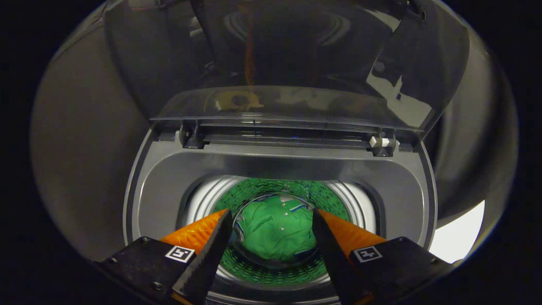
- the washing machine near (279, 161) or the round drum near (354, 199) in front: the washing machine
- the washing machine near (279, 161) / the round drum near (354, 199) distance: 13.4 cm
- the spot at (181, 233) distance from the spot at (381, 161): 21.3 cm
- depth reading for the spot at (162, 116): 17.9 cm
- the spot at (367, 222) observed depth: 18.8 cm
- est. distance the spot at (389, 135) to the spot at (162, 116): 27.9 cm
- depth at the spot at (389, 135): 15.9 cm
